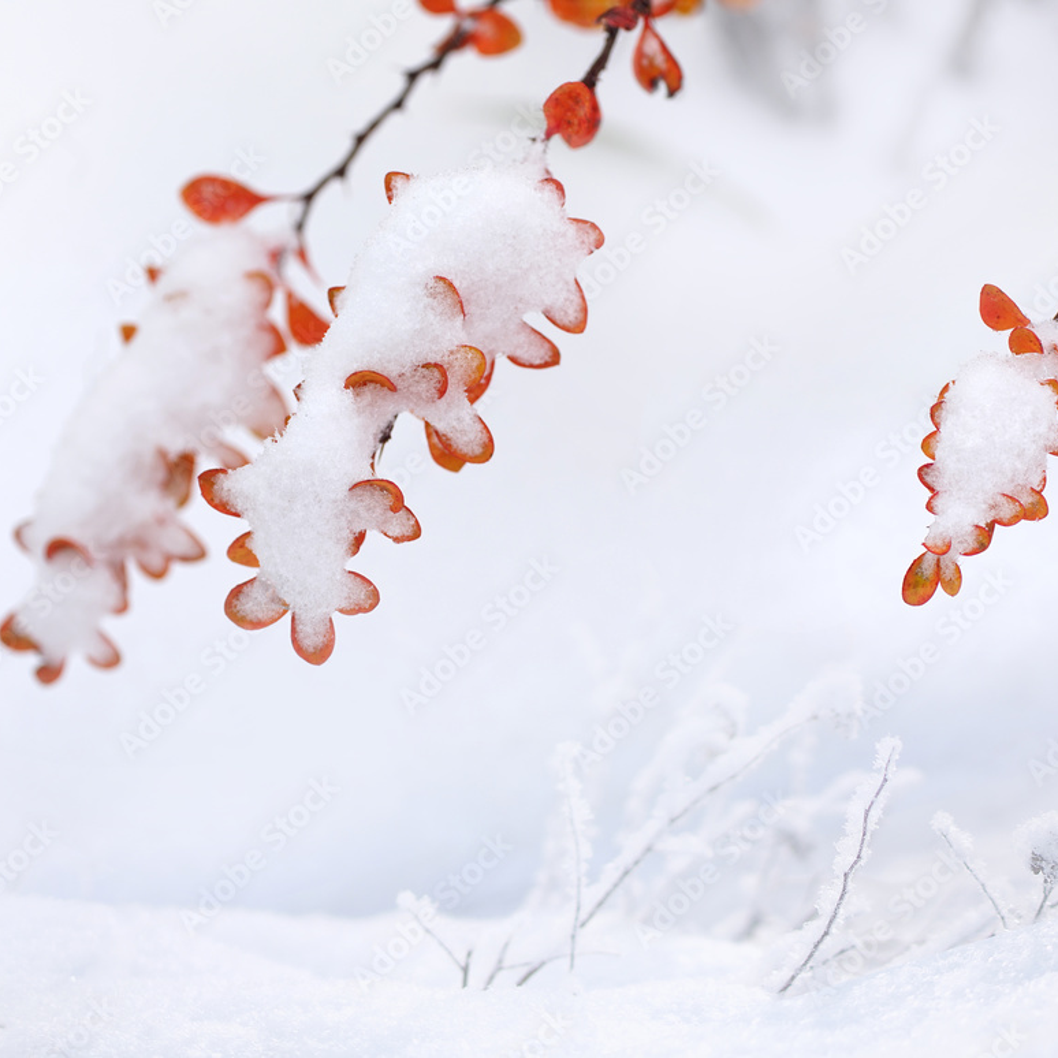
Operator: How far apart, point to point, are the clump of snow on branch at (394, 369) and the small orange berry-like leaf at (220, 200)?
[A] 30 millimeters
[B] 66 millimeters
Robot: B
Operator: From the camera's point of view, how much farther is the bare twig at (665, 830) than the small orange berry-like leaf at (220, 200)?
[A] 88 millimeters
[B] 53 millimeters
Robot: B
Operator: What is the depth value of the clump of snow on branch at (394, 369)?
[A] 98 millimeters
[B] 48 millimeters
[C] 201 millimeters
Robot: C
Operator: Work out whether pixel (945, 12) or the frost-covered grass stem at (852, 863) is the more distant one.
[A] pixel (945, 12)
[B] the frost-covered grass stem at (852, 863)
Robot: A
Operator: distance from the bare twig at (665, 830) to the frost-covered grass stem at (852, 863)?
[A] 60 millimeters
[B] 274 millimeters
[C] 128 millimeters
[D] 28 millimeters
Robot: A
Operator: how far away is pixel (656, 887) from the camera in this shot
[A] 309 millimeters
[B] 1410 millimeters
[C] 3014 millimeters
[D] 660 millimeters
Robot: A
